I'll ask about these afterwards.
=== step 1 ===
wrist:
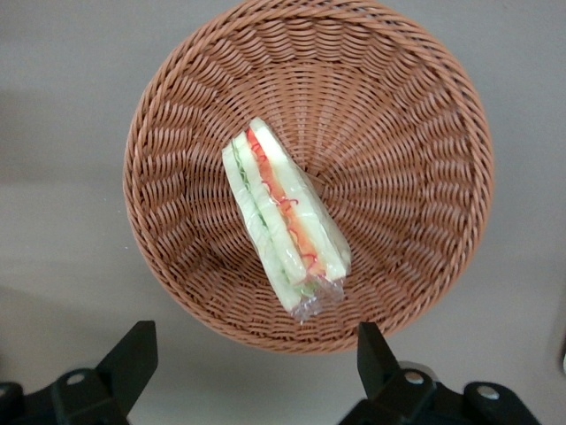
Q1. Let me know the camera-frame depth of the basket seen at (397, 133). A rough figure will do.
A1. 30 cm

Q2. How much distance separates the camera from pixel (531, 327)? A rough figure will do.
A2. 36 cm

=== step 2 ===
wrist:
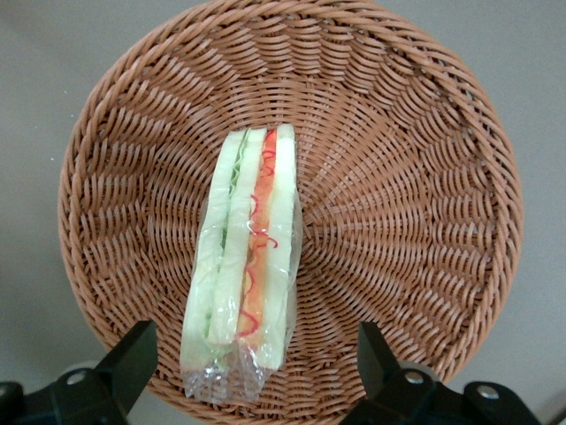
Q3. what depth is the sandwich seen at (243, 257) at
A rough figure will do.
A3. 17 cm

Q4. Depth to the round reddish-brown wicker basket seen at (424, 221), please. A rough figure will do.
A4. 25 cm

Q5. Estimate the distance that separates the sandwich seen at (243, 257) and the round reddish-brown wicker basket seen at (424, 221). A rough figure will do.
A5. 15 cm

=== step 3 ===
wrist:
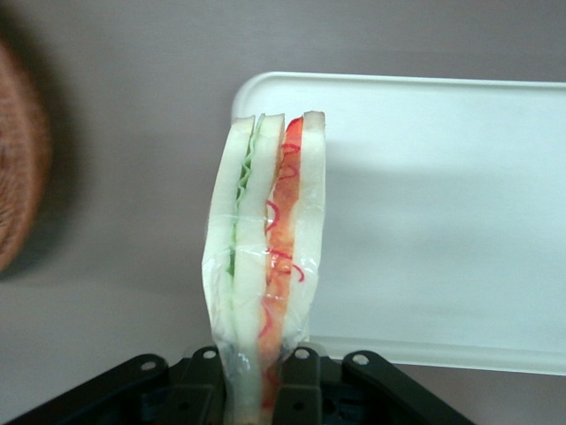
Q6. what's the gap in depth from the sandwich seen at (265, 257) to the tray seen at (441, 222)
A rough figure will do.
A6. 17 cm

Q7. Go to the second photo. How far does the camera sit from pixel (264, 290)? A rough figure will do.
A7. 16 cm

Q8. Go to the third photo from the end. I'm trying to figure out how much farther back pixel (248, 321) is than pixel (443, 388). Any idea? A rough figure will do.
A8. 21 cm

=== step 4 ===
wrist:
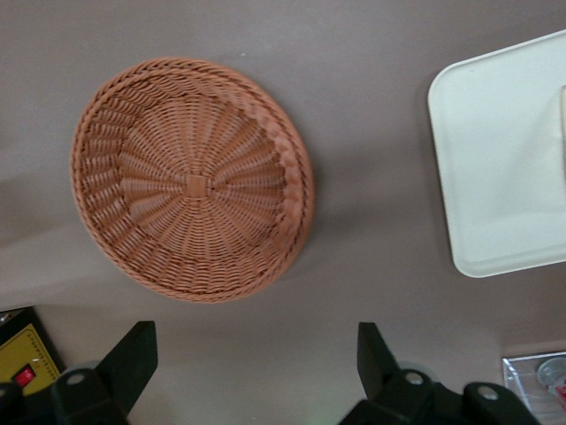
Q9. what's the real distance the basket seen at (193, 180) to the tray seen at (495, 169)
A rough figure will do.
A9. 37 cm

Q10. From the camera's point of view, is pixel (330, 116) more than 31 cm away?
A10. yes

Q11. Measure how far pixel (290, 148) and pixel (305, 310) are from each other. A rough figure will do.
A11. 25 cm

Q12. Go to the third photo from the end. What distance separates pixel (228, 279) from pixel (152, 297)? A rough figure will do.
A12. 13 cm

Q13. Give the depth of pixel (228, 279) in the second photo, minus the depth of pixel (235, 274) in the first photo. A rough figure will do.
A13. -18 cm

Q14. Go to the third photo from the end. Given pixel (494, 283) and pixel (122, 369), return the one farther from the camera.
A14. pixel (494, 283)

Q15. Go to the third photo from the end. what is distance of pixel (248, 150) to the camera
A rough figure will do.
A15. 21 cm

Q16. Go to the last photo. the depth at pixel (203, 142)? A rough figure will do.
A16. 42 cm

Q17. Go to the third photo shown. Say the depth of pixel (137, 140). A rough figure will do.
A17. 30 cm

